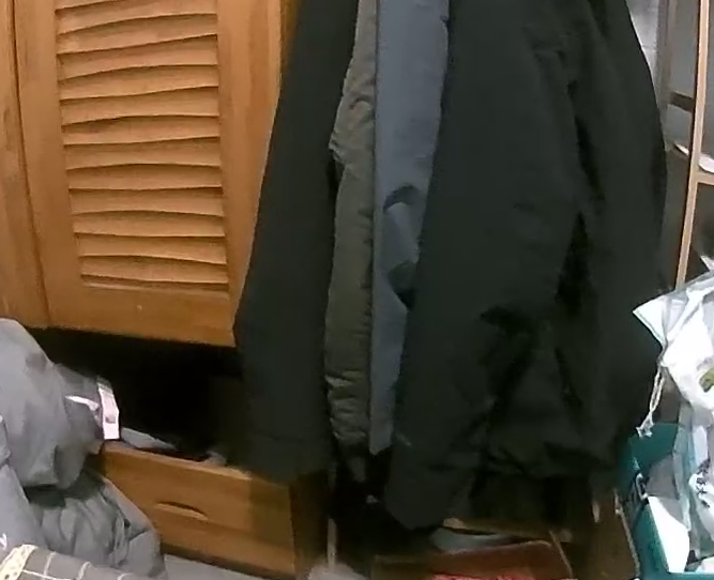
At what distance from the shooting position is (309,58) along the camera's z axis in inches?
26.92

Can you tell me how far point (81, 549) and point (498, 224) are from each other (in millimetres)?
725

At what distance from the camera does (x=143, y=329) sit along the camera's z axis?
880 millimetres

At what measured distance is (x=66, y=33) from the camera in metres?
0.755

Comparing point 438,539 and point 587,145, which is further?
point 438,539

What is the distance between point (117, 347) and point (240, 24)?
2.060ft

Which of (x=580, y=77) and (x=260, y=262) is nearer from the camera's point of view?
(x=580, y=77)

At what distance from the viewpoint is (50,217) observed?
855 mm

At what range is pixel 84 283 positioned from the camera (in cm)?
87.9

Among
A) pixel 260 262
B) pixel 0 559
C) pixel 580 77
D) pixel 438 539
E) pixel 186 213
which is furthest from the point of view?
pixel 438 539

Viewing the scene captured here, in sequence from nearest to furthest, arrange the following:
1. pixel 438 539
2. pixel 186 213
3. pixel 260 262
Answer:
pixel 260 262, pixel 186 213, pixel 438 539

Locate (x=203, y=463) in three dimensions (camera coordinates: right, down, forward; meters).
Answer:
(-0.234, 0.258, 0.952)

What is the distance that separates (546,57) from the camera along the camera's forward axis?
628mm

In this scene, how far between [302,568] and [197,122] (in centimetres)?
69.2

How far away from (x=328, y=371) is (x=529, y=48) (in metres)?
0.412

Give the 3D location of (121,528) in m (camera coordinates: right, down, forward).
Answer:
(-0.377, 0.364, 0.940)

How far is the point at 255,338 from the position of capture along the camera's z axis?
29.40 inches

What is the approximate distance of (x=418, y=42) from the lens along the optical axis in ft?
2.083

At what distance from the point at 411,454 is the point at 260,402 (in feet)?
0.637

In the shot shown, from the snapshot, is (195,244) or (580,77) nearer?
(580,77)

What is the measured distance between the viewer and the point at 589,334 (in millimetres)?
700

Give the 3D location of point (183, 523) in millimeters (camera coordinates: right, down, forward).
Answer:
(-285, 371, 990)

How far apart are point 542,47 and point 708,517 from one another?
546mm
